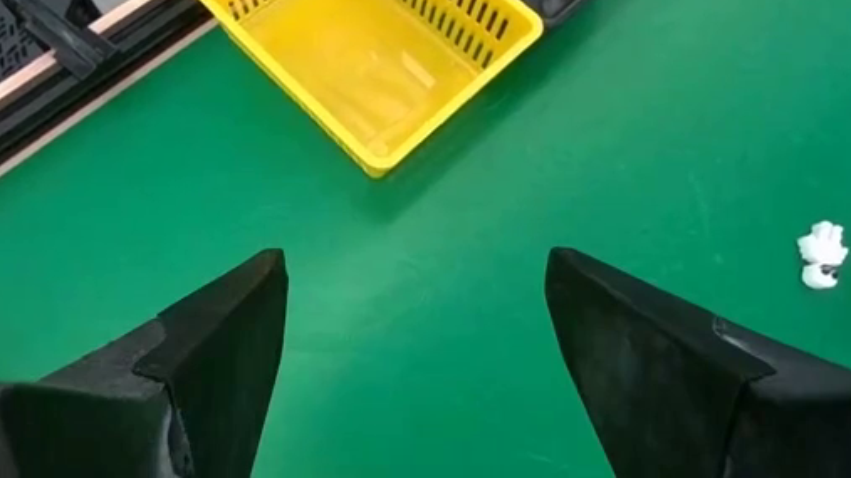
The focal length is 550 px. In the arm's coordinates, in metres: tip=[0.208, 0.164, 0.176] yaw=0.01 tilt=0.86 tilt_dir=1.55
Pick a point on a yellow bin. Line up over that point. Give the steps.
Yellow bin: pixel (363, 17)
Where the gripper would land: (376, 395)
Offset right in the picture ≈ -0.009 m
Offset up in the picture ≈ 0.201 m
Picture right, in the arm's axes = (cos(yaw), sin(yaw)) = (cos(0.01), sin(0.01)) = (1.000, 0.010)
Picture up, in the arm's axes = (-sin(yaw), cos(yaw)) = (-0.010, 1.000)
Move = offset right * picture right + offset up * picture up = -0.009 * (1.000, 0.010) + 0.201 * (-0.010, 1.000) = (-0.011, 0.201) m
Goal = tip + move = (0.208, 0.164) + (-0.011, 0.201) = (0.197, 0.365) m
Distance to move = sqrt((-0.011)^2 + 0.201^2) = 0.201 m
Lined up to begin with (within 0.02 m)? 0.201 >= 0.02, so no
